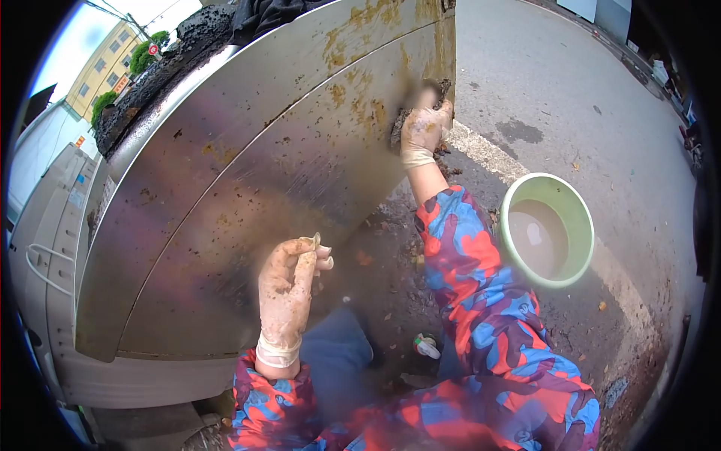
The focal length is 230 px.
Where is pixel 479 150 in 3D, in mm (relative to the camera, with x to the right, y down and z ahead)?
(552, -340, 916)

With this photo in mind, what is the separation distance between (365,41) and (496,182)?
0.857 meters

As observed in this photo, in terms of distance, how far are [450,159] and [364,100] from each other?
2.616ft

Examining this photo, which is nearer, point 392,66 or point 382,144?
point 392,66

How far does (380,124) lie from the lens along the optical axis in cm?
31.5

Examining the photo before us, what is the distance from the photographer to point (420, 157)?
1.022 feet

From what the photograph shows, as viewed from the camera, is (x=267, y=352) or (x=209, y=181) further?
(x=267, y=352)

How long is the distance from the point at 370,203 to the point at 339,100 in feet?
0.742

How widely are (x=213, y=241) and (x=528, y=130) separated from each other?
1335 millimetres

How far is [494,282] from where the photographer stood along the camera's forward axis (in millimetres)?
258

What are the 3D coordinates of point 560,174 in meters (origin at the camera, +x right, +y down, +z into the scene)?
(0.941, -0.234, 0.751)

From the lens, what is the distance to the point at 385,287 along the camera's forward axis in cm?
80.3

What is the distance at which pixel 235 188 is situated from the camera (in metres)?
0.205

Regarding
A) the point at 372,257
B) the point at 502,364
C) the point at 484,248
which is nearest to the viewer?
the point at 502,364

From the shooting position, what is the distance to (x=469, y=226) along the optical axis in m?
0.297

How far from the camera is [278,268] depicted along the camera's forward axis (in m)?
0.239

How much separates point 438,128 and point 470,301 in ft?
0.809

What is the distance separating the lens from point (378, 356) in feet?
2.291

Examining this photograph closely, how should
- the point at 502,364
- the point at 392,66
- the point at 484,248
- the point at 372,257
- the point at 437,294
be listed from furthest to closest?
the point at 372,257 → the point at 437,294 → the point at 484,248 → the point at 392,66 → the point at 502,364

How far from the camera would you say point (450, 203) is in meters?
0.299

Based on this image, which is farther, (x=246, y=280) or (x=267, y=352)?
(x=246, y=280)

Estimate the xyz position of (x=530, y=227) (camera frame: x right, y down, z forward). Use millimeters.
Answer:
(533, 10, 576)

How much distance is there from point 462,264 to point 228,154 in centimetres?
30.4
